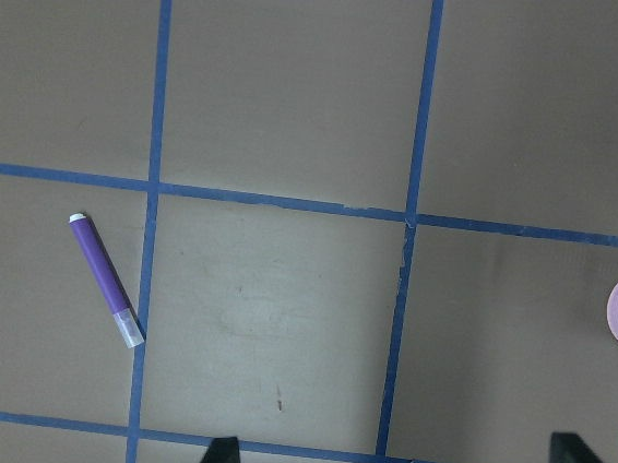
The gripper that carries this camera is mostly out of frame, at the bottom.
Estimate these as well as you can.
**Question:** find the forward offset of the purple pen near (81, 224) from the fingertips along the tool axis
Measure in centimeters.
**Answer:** about 31.0 cm

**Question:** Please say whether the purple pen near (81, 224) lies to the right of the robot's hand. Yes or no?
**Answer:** no

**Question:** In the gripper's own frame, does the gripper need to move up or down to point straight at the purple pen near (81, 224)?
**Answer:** up

